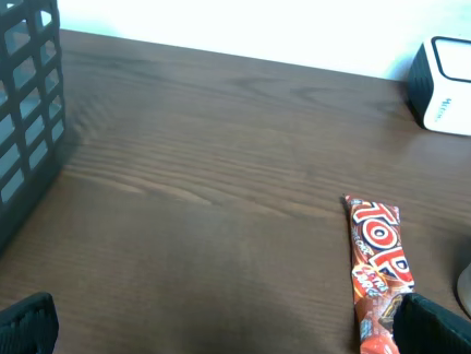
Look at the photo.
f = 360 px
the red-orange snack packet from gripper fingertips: 21 cm
